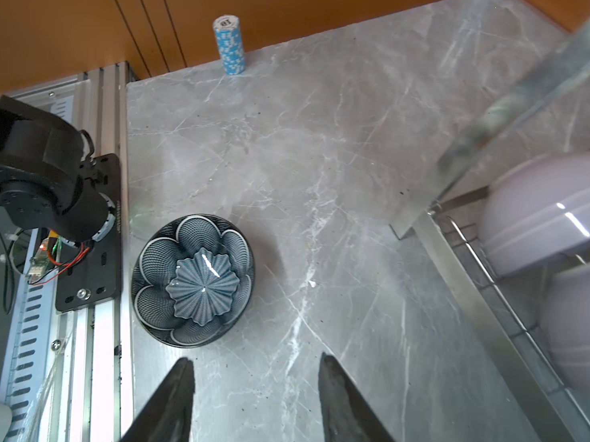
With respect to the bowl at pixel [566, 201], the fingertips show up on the left side of the frame.
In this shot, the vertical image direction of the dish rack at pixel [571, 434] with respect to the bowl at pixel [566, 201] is down.
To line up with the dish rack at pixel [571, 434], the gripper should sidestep right.
